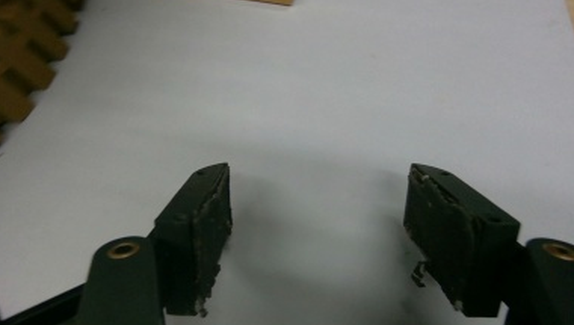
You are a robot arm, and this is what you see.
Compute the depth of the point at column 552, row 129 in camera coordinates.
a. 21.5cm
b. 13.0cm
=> b. 13.0cm
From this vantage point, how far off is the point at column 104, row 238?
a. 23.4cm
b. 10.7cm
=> b. 10.7cm
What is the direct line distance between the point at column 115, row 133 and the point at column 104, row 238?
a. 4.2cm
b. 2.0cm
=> a. 4.2cm
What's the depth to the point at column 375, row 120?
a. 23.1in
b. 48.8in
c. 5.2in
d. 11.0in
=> c. 5.2in
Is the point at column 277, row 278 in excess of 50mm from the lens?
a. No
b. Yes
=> b. Yes
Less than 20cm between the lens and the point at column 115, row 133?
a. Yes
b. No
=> a. Yes
